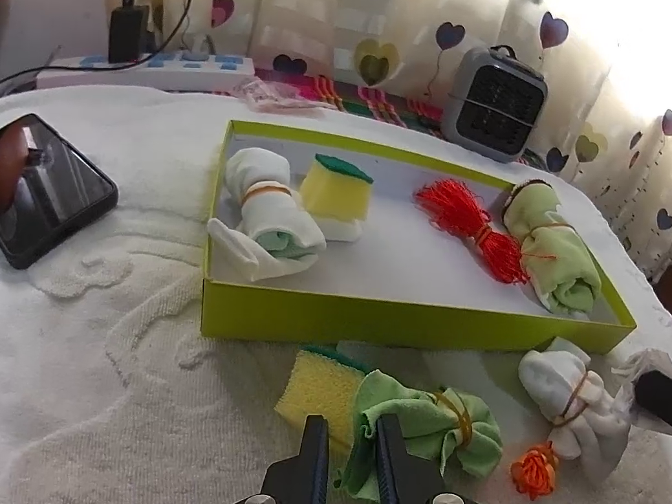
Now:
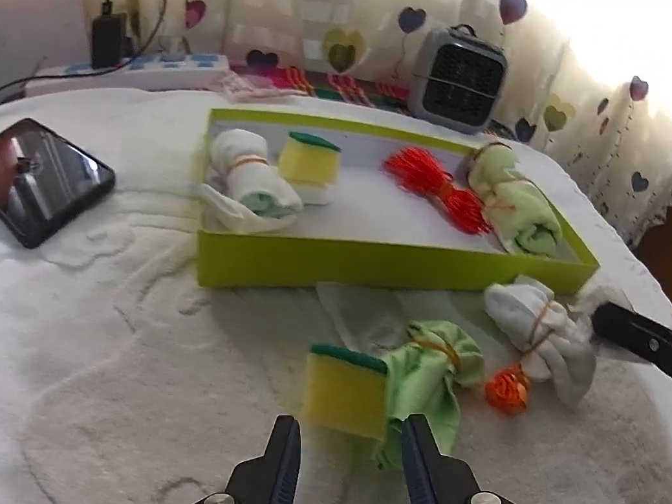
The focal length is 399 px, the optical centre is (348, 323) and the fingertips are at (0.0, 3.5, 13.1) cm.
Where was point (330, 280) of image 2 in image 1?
[352, 338]
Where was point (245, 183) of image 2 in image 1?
[262, 217]
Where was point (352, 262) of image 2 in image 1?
[379, 319]
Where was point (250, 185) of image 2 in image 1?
[268, 220]
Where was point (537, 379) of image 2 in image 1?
[566, 457]
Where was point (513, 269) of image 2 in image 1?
[551, 331]
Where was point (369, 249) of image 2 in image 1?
[399, 307]
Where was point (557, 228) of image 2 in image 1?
[596, 283]
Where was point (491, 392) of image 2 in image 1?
[519, 475]
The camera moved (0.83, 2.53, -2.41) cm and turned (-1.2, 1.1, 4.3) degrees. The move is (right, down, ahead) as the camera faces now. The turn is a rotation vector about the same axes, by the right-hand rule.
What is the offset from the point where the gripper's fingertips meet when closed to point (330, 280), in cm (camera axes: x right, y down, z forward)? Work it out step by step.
Same point in image 1: (352, 338)
Lens distortion: small
With the camera's turn undone = (352, 338) rotated by (1.2, -1.1, -4.3) degrees = (345, 330)
Disparity in y = 330 - 280 = 50 px
Pixels from centre = 330 - 323 = 7 px
Depth = (focal length * move down - pixels from centre * move ahead) / disparity = (399 * 2.53 - 7 * (-2.41)) / 50 = (1009.47 - (-16.87)) / 50 = 1026.34 / 50 = 20.5 cm
Right of the camera = (x - centre x) * depth / focal length = (330 - 348) * 20.5 / 399 = -0.9 cm
Down from the camera = (y - centre y) * depth / focal length = (280 - 323) * 20.5 / 399 = -2.2 cm
From the fingertips = (right, down, depth) - fingertips = (-0.9, -2.2, 20.5) - (0.0, 3.5, 13.1) = (-0.9, -5.7, 7.4) cm
Between the fingers? no
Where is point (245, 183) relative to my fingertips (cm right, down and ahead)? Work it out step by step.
Same point in image 1: (262, 217)
Lens distortion: too large to triangulate
Depth: about 19.7 cm
Right of the camera: about -5.4 cm
Down from the camera: about -7.4 cm
From the fingertips = (right, down, depth) - fingertips = (-5.4, -7.4, 19.7) - (0.0, 3.5, 13.1) = (-5.4, -10.9, 6.6) cm
Between the fingers? no
